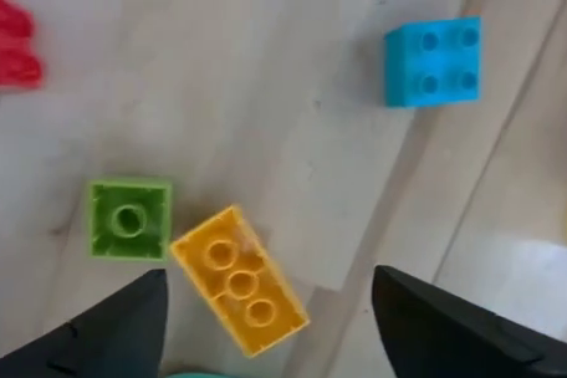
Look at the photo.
Wedging a spacer between the blue block near x=430, y=61 and the yellow block near x=241, y=296, should it be placed just right or left of the blue block near x=430, y=61 in the image?
(a) left
(b) right
a

Suppose the blue block near x=430, y=61 gets flicked horizontally so it leaves the picture as soon as possible. Does it go right or left?
(a) right
(b) left
a

Pushing it away from the image centre, which direction does the green block near x=129, y=218 go: right or left?
(a) right
(b) left
b

In pixel coordinates with the origin at the top-left and y increasing downward, which has the smaller y value: the blue block near x=430, y=61 or the green block near x=129, y=218?
(a) the green block
(b) the blue block
b

If the yellow block near x=241, y=296 got shoved away from the green block near x=129, y=218, would it move to the right from the camera's view?
(a) yes
(b) no
a

